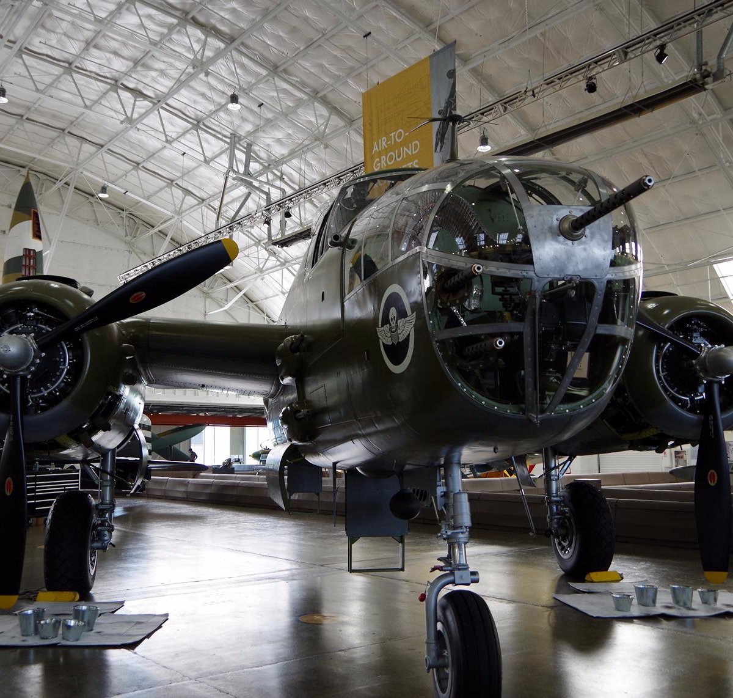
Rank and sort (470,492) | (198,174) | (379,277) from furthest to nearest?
(198,174) → (470,492) → (379,277)

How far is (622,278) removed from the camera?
3977 mm

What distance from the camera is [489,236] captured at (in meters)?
3.82

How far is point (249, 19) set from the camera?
2089cm

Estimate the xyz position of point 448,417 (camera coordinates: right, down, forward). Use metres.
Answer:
(0.46, 0.38, 3.98)

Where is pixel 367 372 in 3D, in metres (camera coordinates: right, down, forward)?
(0.01, 0.15, 4.71)

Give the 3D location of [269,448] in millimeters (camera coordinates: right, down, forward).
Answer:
(-1168, 1198, 8633)

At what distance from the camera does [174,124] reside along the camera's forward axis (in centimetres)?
2886

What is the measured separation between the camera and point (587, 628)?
19.4 feet

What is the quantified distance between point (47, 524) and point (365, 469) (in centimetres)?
359

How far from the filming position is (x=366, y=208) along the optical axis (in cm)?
580

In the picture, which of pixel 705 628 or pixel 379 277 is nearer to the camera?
pixel 379 277

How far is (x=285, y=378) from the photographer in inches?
250

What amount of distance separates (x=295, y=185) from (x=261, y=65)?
6.69m

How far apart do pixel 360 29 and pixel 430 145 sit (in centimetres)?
1060

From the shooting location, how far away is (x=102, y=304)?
5.80m

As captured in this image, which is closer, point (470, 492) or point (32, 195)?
point (32, 195)

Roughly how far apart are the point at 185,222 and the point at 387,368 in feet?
113

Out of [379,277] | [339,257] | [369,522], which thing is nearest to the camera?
[379,277]

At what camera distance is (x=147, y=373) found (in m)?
7.48

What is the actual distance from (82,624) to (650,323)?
16.7 ft

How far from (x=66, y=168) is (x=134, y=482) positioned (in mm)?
30438

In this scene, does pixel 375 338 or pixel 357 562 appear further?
pixel 357 562
